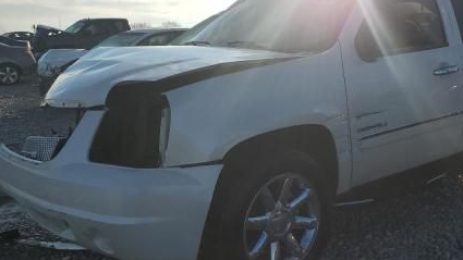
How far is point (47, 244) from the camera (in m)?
3.05
